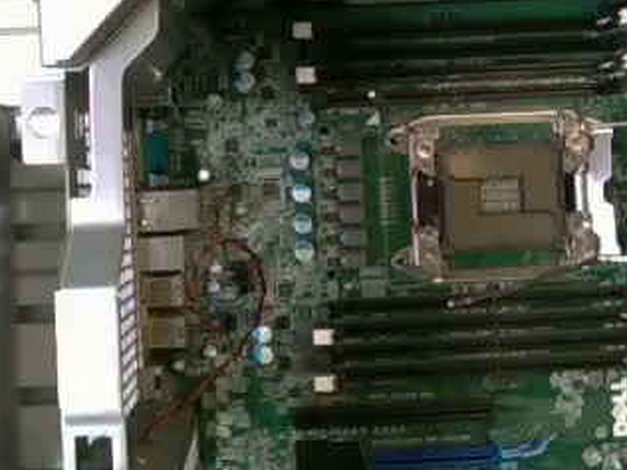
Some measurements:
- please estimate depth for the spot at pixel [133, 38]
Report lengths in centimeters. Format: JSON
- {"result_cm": 22.2}
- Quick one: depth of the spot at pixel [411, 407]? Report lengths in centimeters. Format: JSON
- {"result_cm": 36.7}
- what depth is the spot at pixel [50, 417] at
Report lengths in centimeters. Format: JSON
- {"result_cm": 38.0}
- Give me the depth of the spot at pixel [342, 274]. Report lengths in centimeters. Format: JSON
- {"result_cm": 36.6}
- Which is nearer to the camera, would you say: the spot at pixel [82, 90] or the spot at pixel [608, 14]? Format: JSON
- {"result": "spot at pixel [82, 90]"}
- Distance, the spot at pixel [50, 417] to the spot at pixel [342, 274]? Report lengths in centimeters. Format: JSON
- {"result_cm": 15.8}
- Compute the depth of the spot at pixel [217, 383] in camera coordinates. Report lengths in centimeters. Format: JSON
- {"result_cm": 36.5}
